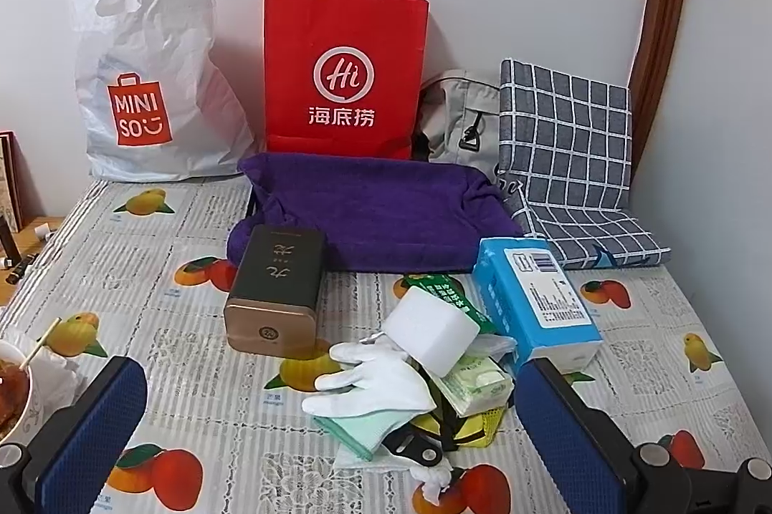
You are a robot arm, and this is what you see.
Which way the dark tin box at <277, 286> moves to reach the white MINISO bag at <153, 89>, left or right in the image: left.
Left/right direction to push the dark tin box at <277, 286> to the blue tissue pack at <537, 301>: right.
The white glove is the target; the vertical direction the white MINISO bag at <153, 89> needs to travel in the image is down.
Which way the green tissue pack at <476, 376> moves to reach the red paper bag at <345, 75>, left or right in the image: left.
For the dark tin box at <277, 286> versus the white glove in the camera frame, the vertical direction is up.
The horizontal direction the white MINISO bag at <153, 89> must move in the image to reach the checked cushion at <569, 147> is right.
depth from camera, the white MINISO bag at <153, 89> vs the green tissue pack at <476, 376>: farther
